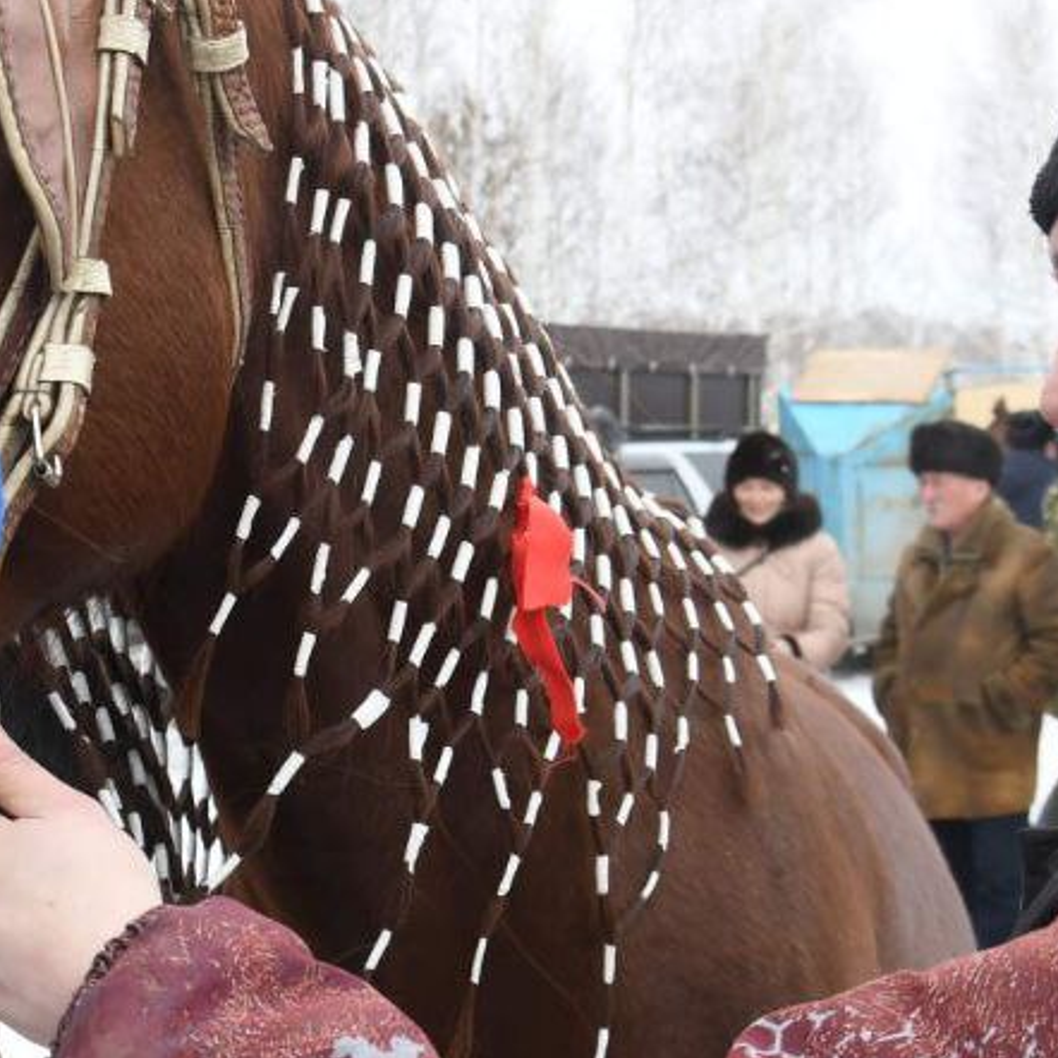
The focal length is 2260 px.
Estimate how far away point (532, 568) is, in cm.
113.0
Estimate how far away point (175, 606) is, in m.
1.124
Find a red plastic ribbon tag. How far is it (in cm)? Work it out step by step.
Location: (544, 597)
Edge pixels: (523, 477), (563, 755)
Size in pixels = √((563 − 523)² + (755 − 477)²) = 281 px
Physical size ≈ 14.1 cm
Distance from the camera = focal length × physical size / size in pixels = 2260 × 14.1 / 281 = 113.4 cm
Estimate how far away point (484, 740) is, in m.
1.166
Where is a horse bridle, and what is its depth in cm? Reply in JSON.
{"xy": [39, 128], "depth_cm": 87.6}
